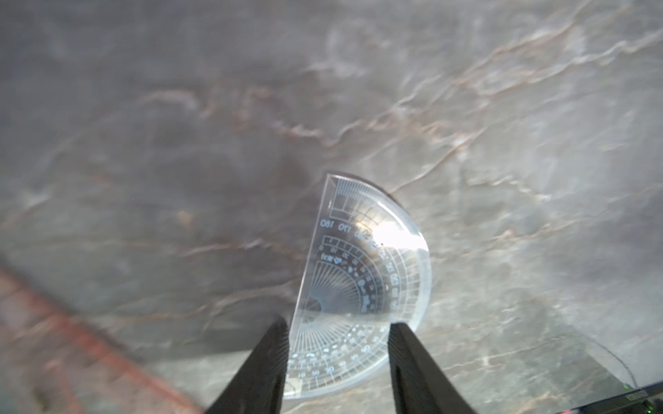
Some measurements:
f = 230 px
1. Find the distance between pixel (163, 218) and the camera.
2.7 inches or so.
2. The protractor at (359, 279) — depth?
Roughly 3.7 inches from the viewpoint.
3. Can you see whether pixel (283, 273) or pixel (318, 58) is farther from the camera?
Farther: pixel (283, 273)
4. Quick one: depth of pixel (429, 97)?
2.9 inches, roughly.
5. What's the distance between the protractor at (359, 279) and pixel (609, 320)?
~8.7 inches
